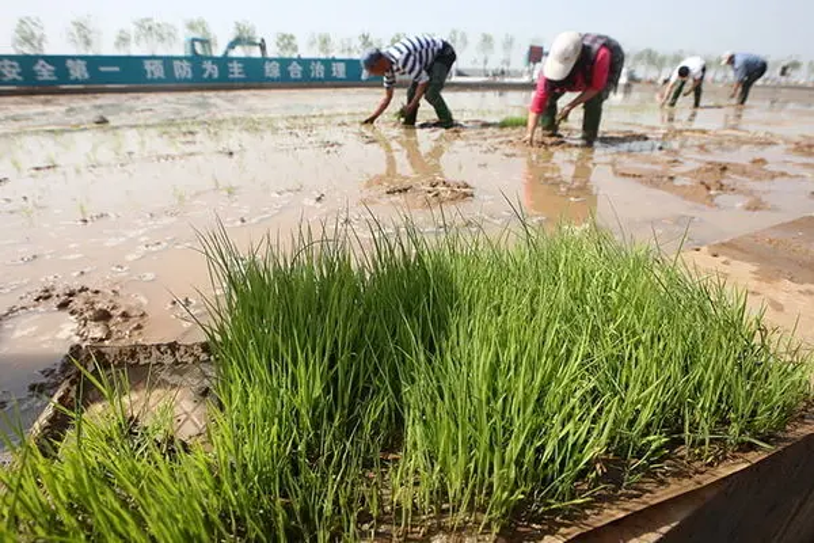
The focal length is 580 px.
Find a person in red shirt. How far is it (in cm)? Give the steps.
Location: (575, 76)
Edges: (532, 143), (605, 35)
Apparent span = √((605 − 532)² + (143 − 35)²) = 130 px
Actual span ≈ 106.0 cm
Depth = focal length × actual span / apparent span = 580 × 106.0 / 130 = 472.9 cm
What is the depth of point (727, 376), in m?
1.597
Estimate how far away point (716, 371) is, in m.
1.589
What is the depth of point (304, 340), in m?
1.622
